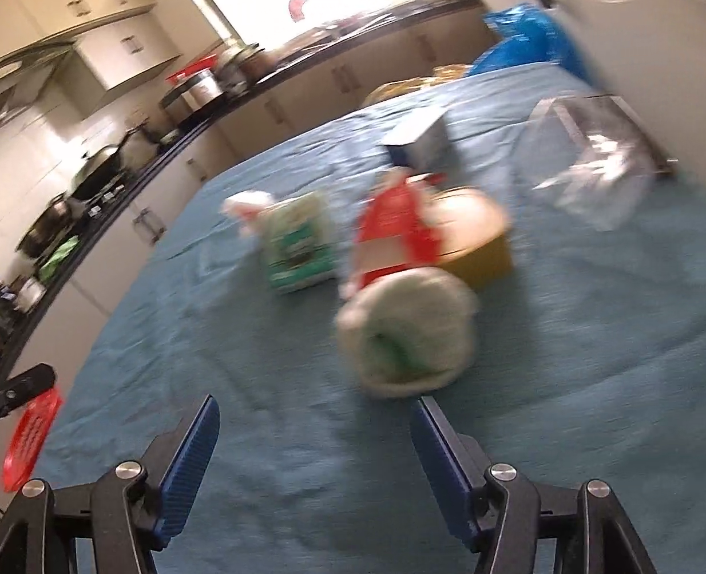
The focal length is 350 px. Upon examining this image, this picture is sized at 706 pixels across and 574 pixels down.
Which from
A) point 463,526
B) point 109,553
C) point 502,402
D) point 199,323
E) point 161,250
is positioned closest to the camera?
point 109,553

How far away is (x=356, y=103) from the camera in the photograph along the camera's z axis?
1452 mm

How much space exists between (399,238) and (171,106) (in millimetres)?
1882

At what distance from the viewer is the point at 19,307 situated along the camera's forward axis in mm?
724

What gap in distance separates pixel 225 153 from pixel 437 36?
1.180 m

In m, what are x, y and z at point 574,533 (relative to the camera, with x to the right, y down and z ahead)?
(0.055, 0.056, 0.055)

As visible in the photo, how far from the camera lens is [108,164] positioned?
3.849 ft

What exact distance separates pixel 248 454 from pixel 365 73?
61.61 inches

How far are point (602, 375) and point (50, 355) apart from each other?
1171mm

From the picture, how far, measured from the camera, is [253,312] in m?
0.276

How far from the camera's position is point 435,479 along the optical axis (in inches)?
3.45

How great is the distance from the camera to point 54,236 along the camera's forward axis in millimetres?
944

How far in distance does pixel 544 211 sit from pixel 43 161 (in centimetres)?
195.2

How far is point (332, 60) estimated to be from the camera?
132.0 centimetres

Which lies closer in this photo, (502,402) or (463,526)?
(463,526)

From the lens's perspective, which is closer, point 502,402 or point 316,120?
point 502,402

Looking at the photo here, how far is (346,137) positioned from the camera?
472 millimetres

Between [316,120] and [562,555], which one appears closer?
[562,555]

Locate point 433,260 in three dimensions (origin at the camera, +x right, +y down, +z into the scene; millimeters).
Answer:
(43, -14, 183)

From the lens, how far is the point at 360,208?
31.5cm

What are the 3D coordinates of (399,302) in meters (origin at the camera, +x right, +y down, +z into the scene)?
(0.019, 0.006, 0.144)

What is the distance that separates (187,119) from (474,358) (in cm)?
191.4

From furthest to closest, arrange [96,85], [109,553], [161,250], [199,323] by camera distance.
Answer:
[96,85] > [161,250] > [199,323] > [109,553]
